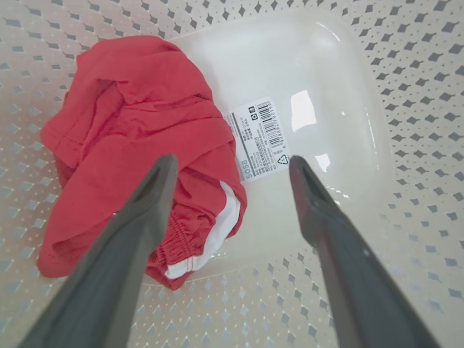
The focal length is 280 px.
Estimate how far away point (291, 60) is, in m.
0.254
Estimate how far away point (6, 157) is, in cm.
17.2
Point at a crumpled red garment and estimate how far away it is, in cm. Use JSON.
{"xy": [133, 125], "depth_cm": 17.6}
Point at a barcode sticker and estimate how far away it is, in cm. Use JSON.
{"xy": [257, 139], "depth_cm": 25.9}
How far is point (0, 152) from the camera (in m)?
0.168
